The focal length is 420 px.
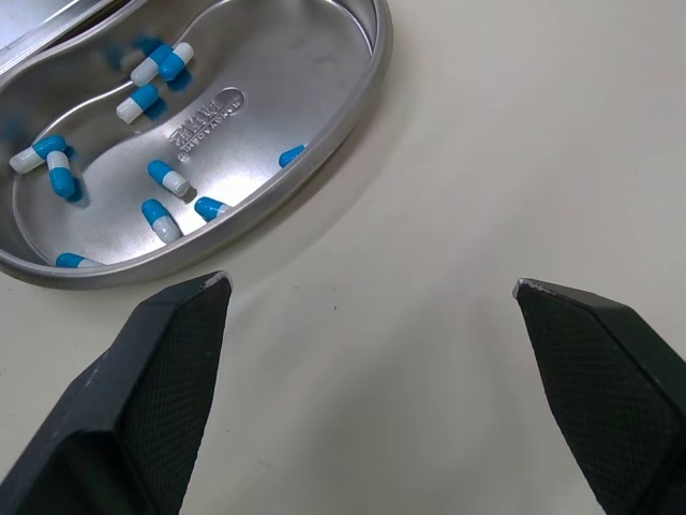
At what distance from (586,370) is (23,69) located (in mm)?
212

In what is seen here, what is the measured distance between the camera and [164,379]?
0.210ft

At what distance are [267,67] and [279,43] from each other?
0.013 meters

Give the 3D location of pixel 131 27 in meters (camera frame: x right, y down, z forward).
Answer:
(-0.089, -0.097, 0.172)

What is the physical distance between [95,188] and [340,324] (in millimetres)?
114

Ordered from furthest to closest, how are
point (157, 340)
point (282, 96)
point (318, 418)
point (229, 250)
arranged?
point (282, 96) → point (229, 250) → point (318, 418) → point (157, 340)

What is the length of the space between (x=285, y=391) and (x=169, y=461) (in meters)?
0.062

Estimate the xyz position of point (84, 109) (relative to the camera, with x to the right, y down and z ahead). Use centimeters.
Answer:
(-11.2, -6.5, 17.8)

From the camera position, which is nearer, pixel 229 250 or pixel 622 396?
pixel 622 396

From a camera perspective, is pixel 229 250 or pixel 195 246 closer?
pixel 195 246

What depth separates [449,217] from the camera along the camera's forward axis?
0.484ft

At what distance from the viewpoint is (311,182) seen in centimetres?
15.8

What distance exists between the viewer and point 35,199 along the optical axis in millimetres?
164

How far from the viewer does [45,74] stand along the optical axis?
0.165 m

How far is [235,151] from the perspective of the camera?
0.551 ft

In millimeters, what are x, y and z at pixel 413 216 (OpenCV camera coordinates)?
(24, -16, 149)

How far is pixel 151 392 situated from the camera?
60mm

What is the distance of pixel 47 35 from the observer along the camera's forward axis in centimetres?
16.7

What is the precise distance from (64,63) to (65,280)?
0.318ft

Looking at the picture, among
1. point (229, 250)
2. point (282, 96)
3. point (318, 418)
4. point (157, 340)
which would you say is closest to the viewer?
point (157, 340)

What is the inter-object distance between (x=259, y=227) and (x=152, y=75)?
0.092 metres

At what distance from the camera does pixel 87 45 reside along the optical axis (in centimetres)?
16.7

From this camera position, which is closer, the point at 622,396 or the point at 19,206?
the point at 622,396
